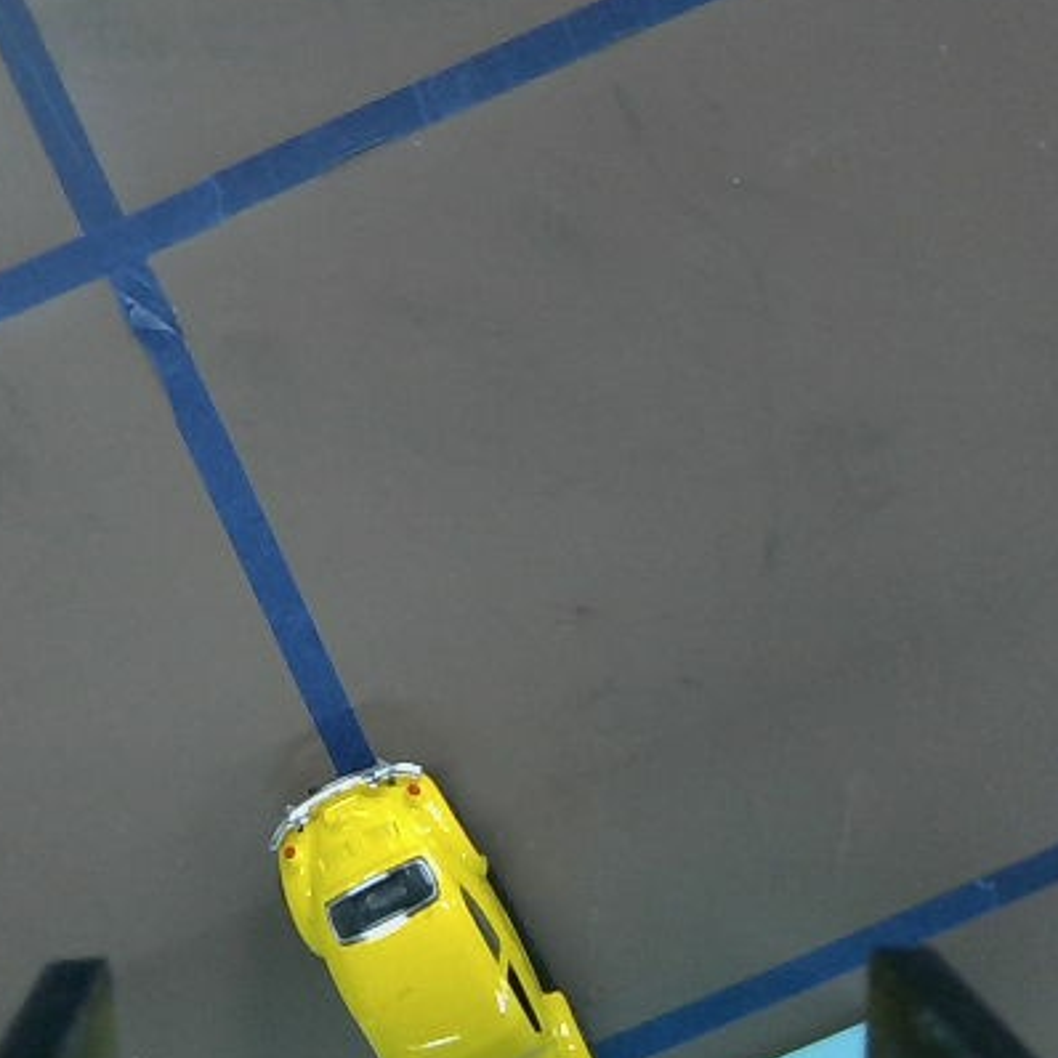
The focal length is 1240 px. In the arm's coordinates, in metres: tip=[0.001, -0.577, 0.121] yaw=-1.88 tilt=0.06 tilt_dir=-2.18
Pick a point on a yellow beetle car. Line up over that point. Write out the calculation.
Yellow beetle car: at (437, 1008)
Where the gripper would land: (403, 691)
Offset right in the image ≈ 0.003 m
Offset up in the image ≈ -0.063 m
Image right, in the arm's axes = (cos(yaw), sin(yaw)) = (cos(-1.88), sin(-1.88)) = (-0.304, -0.953)
Image up, in the arm's axes = (-sin(yaw), cos(yaw)) = (0.953, -0.304)
Move = offset right · image right + offset up · image up = 0.003 · (-0.304, -0.953) + (-0.063) · (0.953, -0.304) = (-0.061, 0.016) m
Target = tip + move = (0.001, -0.577) + (-0.061, 0.016) = (-0.060, -0.561) m
Length of the move = √((-0.061)² + 0.016²) = 0.063 m
Lined up already (within 0.02 m)? 0.063 ≥ 0.02, so no
